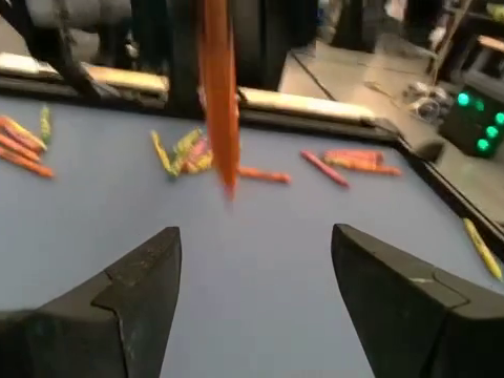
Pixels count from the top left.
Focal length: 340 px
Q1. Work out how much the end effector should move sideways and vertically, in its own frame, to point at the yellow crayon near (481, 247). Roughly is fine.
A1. You'd move 0.28 metres right and 0.14 metres down.

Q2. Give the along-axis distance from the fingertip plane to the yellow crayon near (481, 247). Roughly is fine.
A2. 0.24 metres or so.

